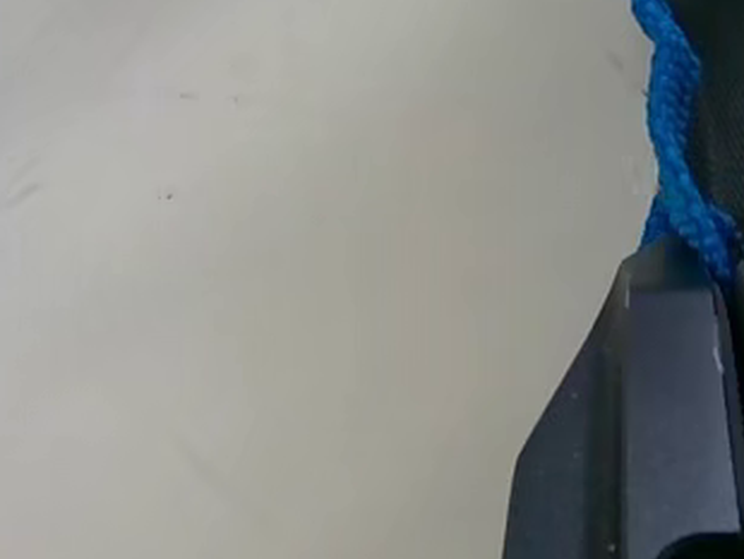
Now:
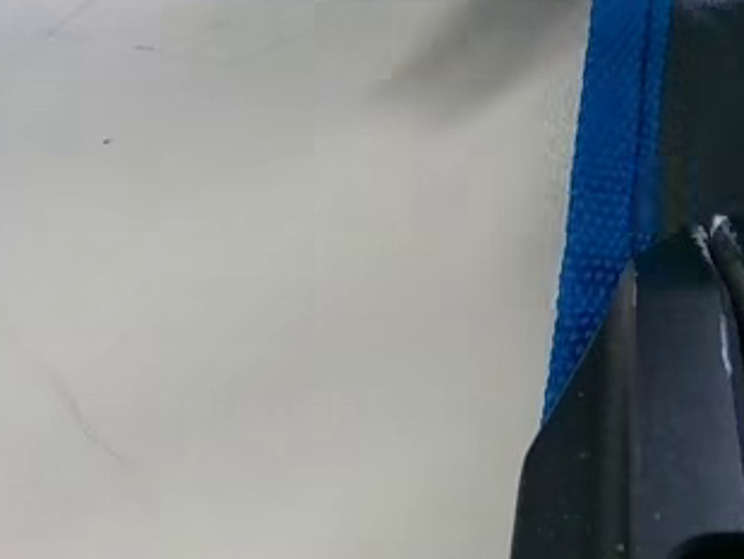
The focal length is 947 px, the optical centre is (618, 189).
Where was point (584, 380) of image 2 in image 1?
on the gripper
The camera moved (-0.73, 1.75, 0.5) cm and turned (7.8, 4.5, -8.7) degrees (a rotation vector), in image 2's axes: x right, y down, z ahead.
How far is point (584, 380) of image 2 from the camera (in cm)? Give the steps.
Same point in image 1: it moves with the camera, so can't triangulate
Estimated depth ~ 7.3 cm
